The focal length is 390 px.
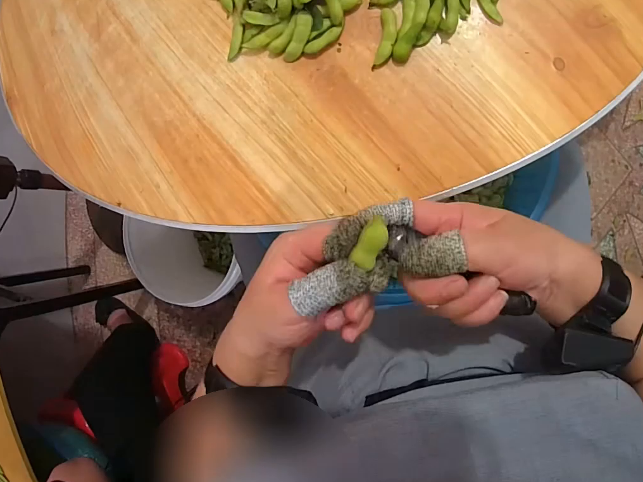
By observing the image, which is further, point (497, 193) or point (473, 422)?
point (497, 193)

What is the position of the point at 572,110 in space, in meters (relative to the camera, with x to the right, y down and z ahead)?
(0.210, -0.107, 0.264)

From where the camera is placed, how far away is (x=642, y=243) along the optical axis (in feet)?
2.941

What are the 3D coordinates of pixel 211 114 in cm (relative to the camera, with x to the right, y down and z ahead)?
(-10.3, -11.2, 33.0)

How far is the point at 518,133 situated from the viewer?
0.277 meters

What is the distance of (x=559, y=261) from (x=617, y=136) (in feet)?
3.450

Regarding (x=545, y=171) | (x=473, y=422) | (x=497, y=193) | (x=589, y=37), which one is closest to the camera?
(x=473, y=422)

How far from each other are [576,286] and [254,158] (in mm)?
272

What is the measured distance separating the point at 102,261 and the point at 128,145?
3.802ft

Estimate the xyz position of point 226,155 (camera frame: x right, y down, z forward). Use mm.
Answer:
(-85, -73, 329)

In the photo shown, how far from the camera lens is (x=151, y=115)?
345 mm

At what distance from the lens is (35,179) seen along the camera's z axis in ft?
2.498

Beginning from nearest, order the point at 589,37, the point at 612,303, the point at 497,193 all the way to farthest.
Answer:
the point at 612,303, the point at 589,37, the point at 497,193

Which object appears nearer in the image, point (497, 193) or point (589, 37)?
point (589, 37)

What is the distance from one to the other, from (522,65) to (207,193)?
29.6 centimetres

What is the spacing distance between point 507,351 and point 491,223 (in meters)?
0.144

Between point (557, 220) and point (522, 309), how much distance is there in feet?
0.934

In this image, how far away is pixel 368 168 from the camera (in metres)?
0.305

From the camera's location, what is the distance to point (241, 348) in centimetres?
28.1

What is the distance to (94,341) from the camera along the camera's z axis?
1418 mm

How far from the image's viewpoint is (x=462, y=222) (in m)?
0.223

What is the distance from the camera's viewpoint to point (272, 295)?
25.6 centimetres
